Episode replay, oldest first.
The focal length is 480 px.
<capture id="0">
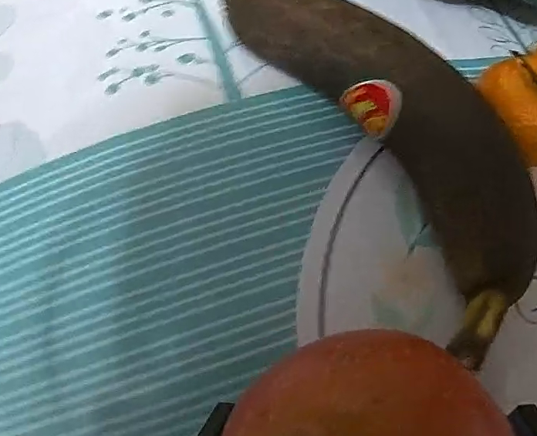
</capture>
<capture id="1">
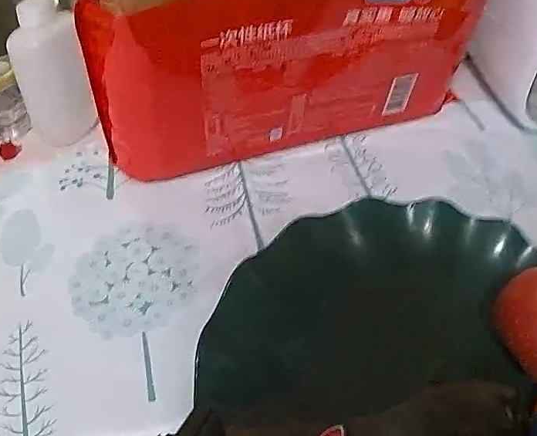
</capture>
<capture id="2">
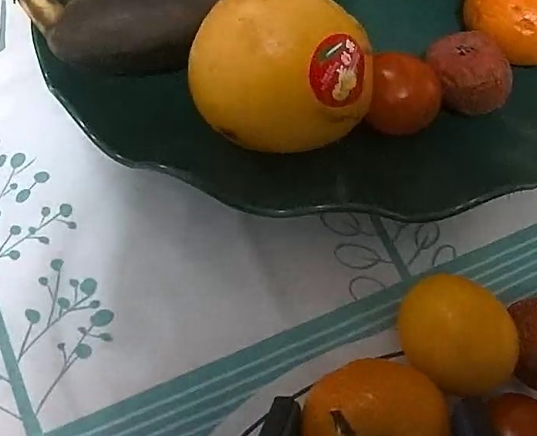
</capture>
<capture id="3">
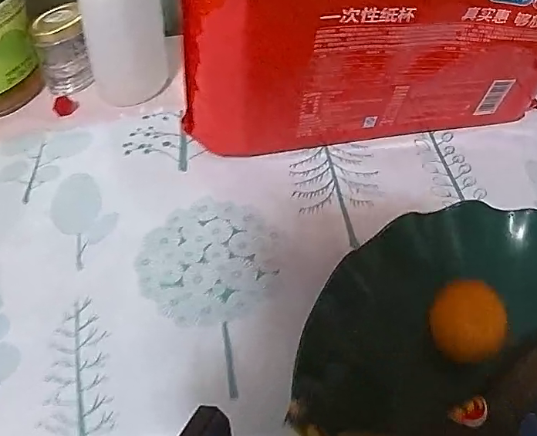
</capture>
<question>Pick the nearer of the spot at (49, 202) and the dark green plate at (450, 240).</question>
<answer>The dark green plate at (450, 240)</answer>
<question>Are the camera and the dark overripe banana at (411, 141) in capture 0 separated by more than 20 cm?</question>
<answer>No</answer>
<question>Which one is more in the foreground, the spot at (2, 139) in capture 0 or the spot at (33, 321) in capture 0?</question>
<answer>The spot at (33, 321) in capture 0</answer>
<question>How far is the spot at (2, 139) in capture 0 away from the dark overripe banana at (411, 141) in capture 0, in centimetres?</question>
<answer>14.7 cm</answer>
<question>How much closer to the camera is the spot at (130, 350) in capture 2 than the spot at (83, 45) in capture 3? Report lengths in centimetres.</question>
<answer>22.0 cm</answer>
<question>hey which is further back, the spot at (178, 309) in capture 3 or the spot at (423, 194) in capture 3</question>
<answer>The spot at (423, 194) in capture 3</answer>
